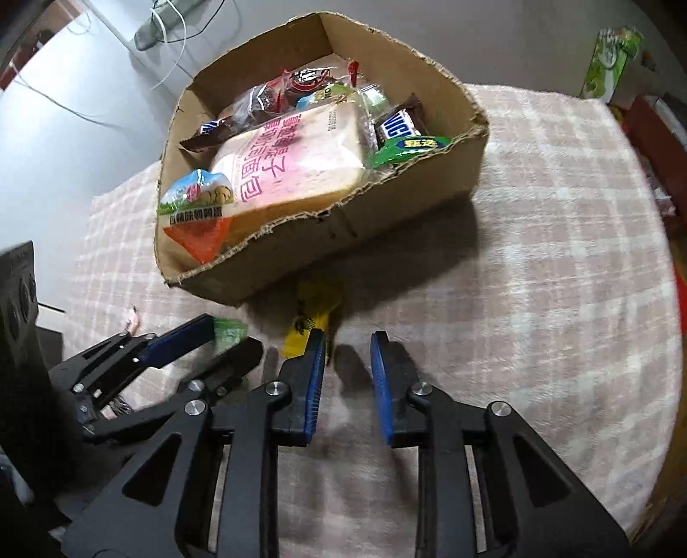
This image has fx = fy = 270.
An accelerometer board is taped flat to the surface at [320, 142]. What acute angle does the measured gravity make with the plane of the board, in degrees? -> 82°
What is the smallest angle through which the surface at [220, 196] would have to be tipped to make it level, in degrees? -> 48°
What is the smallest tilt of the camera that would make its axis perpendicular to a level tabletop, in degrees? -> 22°
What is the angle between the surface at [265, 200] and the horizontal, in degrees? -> 45°
